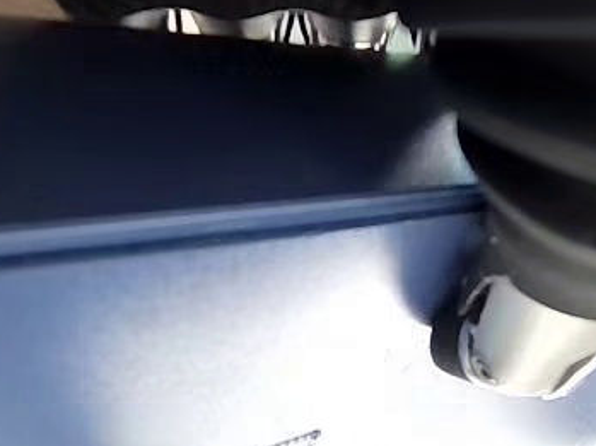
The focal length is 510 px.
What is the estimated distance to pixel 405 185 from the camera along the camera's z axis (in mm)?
80

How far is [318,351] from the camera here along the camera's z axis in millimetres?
95

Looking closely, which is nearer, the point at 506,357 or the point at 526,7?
the point at 526,7

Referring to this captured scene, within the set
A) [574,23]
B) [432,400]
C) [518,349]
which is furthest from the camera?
[432,400]

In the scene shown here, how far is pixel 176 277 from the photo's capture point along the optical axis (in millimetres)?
72

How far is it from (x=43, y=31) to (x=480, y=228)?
8.2 centimetres

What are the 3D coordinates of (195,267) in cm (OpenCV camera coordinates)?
(-1.4, 0.6, 7.2)

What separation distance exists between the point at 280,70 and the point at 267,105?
13 mm

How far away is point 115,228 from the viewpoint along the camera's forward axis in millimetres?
66

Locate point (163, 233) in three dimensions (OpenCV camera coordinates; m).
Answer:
(-0.017, 0.001, 0.068)

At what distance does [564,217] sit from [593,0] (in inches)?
0.87

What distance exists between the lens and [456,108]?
2.66 inches

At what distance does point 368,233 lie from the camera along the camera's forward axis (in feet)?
0.25

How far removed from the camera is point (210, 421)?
0.10 meters

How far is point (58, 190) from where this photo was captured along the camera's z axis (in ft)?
0.23

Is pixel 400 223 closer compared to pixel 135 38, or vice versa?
pixel 400 223

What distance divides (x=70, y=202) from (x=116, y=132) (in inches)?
0.62

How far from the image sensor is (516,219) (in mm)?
64

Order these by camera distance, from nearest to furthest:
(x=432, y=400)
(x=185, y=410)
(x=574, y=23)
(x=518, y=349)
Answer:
(x=574, y=23), (x=518, y=349), (x=185, y=410), (x=432, y=400)

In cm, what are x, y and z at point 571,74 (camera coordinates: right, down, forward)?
(2.7, -1.5, 5.3)

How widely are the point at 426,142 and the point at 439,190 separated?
0.48 inches

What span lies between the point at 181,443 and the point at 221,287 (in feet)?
0.14

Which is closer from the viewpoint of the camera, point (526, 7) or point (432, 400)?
point (526, 7)
